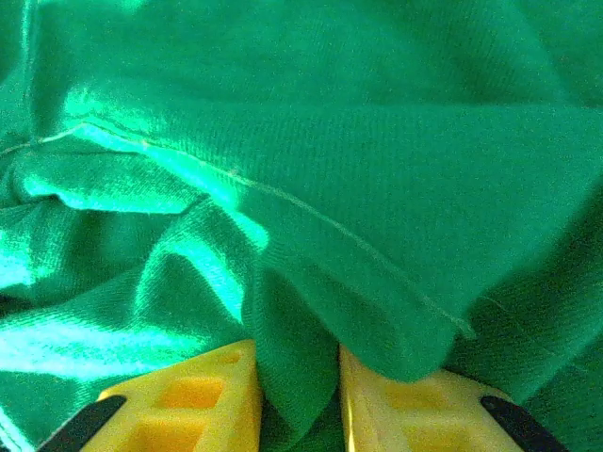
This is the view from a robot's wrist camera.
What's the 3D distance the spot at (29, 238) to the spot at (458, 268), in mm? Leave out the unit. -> 107
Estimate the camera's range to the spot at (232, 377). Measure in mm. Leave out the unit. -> 71
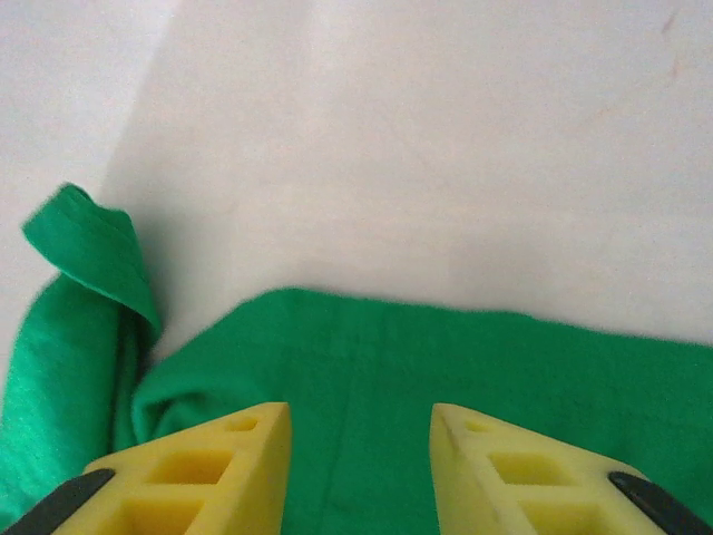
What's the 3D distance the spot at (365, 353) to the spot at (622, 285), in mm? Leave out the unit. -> 73
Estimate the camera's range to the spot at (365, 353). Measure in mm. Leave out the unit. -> 128
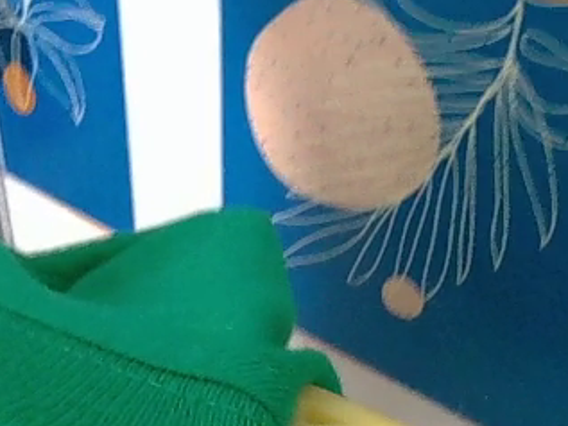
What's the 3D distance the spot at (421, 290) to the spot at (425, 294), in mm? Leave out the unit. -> 4
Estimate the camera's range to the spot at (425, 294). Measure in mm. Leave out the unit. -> 544
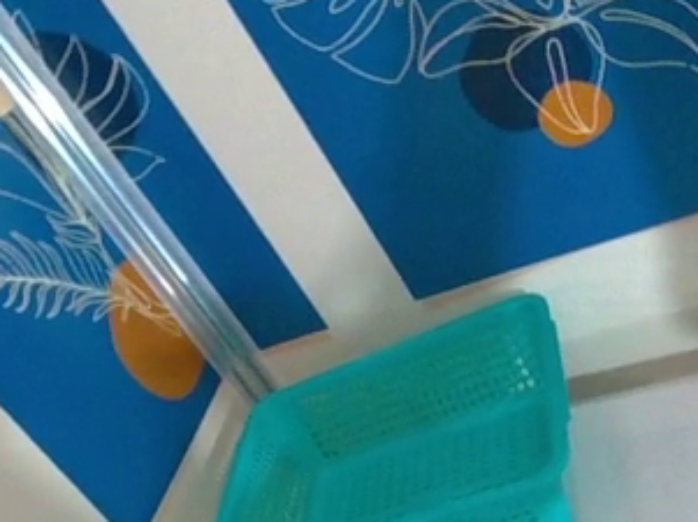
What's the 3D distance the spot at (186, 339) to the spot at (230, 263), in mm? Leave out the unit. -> 104
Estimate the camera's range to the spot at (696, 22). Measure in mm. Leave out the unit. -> 756
